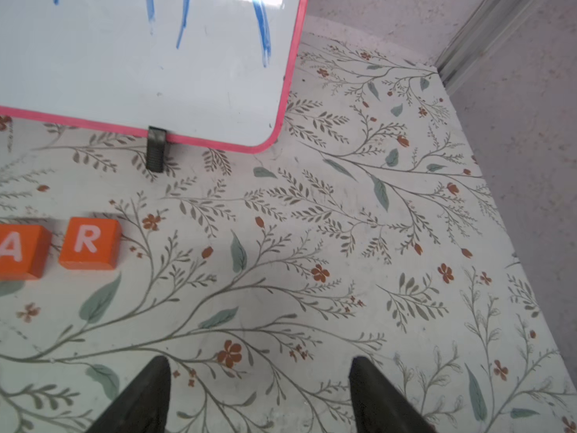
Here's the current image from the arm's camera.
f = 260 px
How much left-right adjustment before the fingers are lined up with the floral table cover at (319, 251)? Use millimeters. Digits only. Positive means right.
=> +49
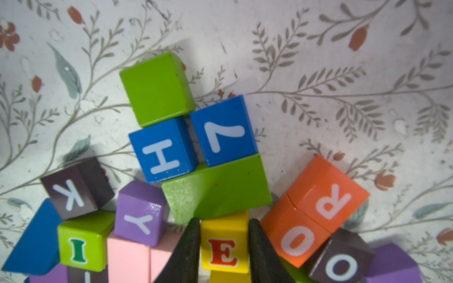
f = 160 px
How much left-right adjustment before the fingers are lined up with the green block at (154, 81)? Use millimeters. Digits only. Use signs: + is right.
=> -36
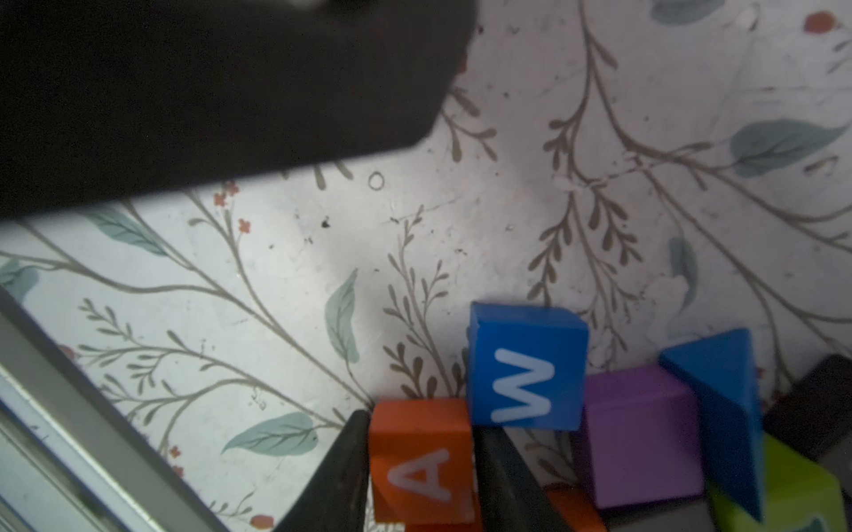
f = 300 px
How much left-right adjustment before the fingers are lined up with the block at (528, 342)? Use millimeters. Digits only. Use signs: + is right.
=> +28
